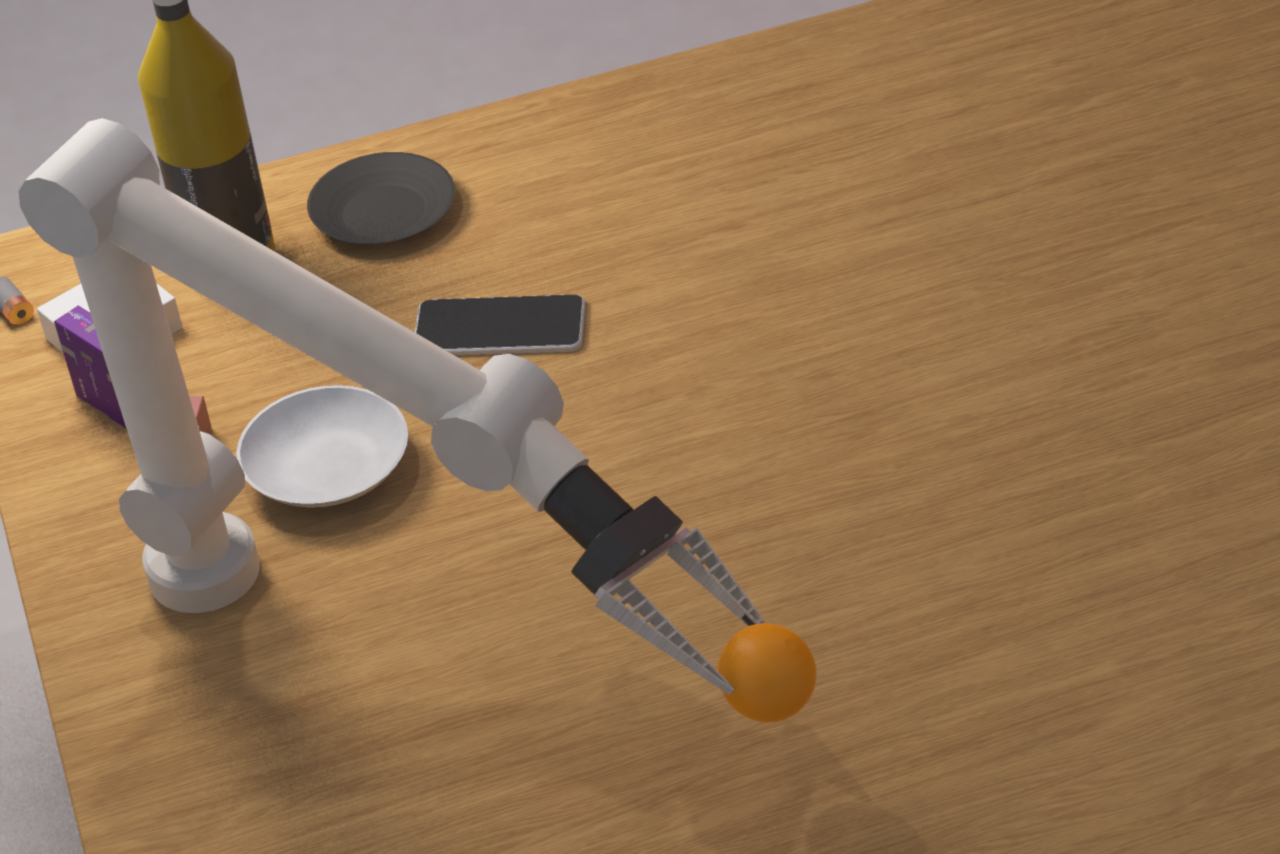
### The surface at (919, 527) from the phone at (503, 324), distance? Measure in centimeters. A rough figure will do.
About 46 centimeters.

### How far from the camera would you say the surface at (679, 562) is? Measure in centimeters. A rough figure will do.
About 200 centimeters.

### Compute the depth of the bottle at (202, 122) in camera coordinates. Measure in centimeters. A rough figure will do.
About 237 centimeters.

### Could you estimate how far the phone at (503, 324) is from the camera? Measure in centimeters. A rough figure will do.
About 243 centimeters.

### Is the distance from the camera to the plate at (380, 197) smaller than the distance from the camera to the surface at (919, 527)? Answer yes or no.
No.

### Can you tell how far the bowl at (322, 446) is from the camera? Measure in centimeters. A rough figure will do.
About 234 centimeters.

### I'd like the distance from the camera to the surface at (172, 175). Measure in centimeters. A rough figure will do.
About 242 centimeters.

